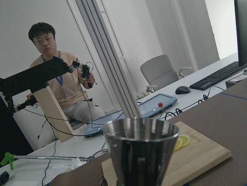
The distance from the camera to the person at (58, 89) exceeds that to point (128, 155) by 1455 mm.
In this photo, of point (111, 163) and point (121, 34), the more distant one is point (121, 34).
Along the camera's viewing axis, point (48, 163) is 1048 mm out.
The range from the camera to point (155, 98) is 1231 mm.
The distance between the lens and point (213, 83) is 1147 mm.
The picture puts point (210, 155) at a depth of 467 mm.
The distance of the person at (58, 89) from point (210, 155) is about 1479 mm.
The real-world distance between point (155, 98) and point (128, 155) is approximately 1038 mm.
